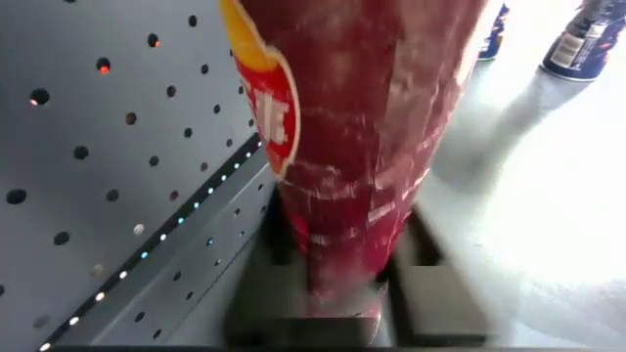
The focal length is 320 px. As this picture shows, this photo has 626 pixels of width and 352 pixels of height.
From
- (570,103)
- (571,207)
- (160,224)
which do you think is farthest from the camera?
(570,103)

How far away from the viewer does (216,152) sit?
18.6cm

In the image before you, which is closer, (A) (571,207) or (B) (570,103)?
(A) (571,207)

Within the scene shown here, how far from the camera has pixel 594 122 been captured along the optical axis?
31.6 cm

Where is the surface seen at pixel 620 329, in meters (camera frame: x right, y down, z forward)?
(0.168, 0.080, 0.172)

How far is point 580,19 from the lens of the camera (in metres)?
0.35

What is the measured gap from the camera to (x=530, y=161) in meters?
0.28

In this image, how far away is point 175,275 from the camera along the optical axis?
0.556 feet

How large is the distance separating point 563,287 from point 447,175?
4.21 inches

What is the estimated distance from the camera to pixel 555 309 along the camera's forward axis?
0.18 meters

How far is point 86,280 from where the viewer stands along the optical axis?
14.1 cm

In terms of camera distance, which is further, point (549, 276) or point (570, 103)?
point (570, 103)

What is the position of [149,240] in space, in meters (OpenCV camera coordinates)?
(-0.081, 0.030, 0.163)

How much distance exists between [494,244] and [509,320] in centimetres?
5.2

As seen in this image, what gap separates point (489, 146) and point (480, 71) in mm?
147

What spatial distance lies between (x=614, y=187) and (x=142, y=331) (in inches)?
13.49

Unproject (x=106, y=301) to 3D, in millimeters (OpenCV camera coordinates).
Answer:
(-91, 55, 145)

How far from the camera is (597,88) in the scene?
0.36m

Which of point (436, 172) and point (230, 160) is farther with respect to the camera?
point (436, 172)

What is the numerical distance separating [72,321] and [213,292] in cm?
7.5

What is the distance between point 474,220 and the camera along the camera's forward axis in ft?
0.75

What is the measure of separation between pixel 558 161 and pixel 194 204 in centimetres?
29.6

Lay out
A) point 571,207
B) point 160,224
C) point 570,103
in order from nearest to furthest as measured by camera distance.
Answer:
point 160,224 < point 571,207 < point 570,103
